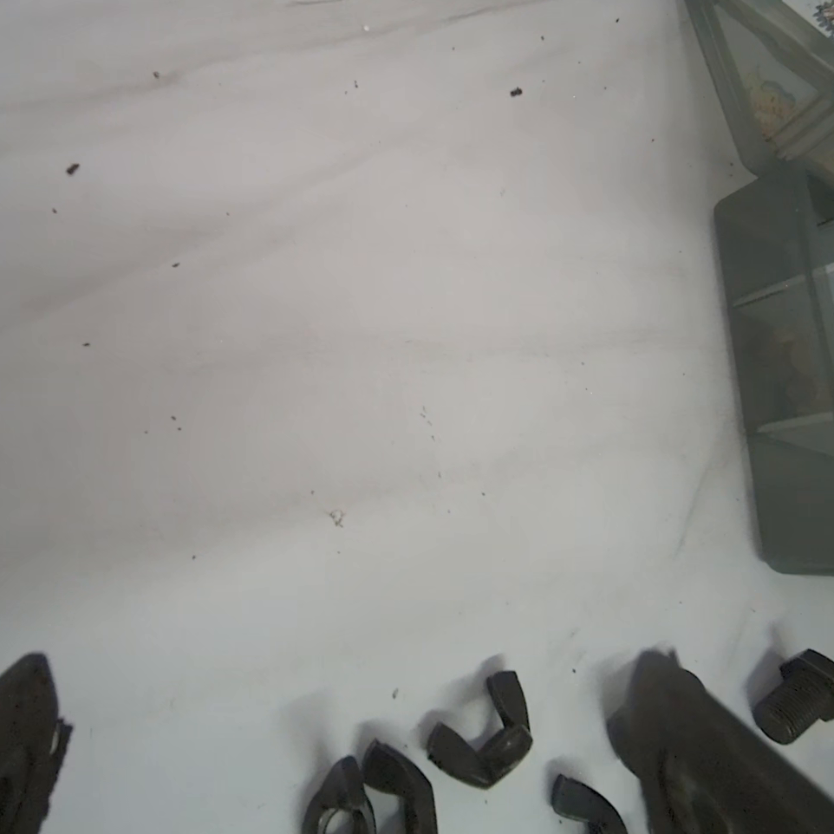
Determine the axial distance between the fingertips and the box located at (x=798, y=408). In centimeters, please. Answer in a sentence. The axial distance from the jaws to the box located at (x=798, y=408) is 16.9 cm.
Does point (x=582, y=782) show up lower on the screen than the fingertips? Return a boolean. True.
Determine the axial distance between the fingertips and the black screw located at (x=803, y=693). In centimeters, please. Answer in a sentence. The axial distance from the jaws to the black screw located at (x=803, y=693) is 9.5 cm.
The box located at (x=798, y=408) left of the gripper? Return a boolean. false
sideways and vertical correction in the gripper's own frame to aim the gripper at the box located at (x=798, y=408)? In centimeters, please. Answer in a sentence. In the end effector's frame, pointing the fingers straight at the box located at (x=798, y=408) calls for a shift of 21.1 cm right and 5.4 cm down.
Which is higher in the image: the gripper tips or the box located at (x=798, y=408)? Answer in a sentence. The box located at (x=798, y=408) is higher in the image.
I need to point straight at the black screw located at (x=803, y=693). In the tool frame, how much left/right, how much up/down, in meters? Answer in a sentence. To line the gripper up with the black screw located at (x=803, y=693) in its own frame, it should move 0.191 m right and 0.138 m down.
